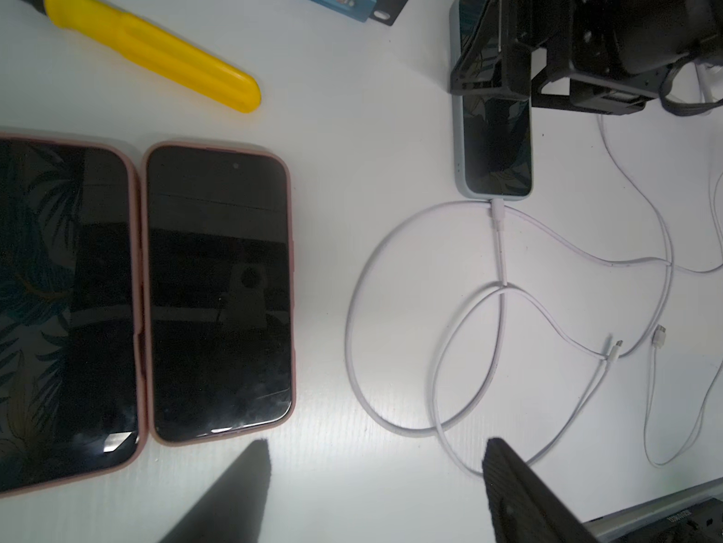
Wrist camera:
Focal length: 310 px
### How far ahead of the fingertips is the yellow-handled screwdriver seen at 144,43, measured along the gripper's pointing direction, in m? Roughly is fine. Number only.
0.12

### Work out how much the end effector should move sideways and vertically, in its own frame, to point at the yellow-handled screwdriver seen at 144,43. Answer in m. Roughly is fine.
left 0.11 and up 0.11

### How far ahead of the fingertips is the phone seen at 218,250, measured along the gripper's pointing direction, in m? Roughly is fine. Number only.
0.10

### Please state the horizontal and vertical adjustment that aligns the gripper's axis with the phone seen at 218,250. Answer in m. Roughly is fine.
left 0.09 and up 0.02

